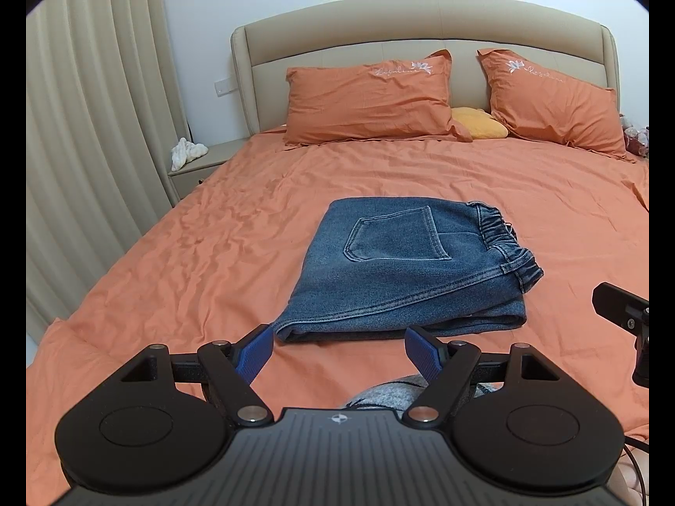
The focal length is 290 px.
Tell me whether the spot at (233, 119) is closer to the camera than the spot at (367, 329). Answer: no
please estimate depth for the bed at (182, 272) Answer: Somewhere near 50.1 cm.
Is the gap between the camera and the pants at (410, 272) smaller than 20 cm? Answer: no
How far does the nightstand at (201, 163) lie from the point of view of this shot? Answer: It's roughly 132.4 cm from the lens.
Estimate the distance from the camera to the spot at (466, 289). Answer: Depth: 31.0 cm.
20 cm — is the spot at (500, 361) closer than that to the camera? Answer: yes
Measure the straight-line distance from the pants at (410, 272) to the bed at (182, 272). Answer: approx 42.2 cm
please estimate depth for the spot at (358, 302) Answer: Roughly 34.3 cm.
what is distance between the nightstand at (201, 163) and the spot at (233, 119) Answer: Around 35.4 cm, point to point.
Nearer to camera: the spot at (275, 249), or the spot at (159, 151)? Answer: That would be the spot at (275, 249).
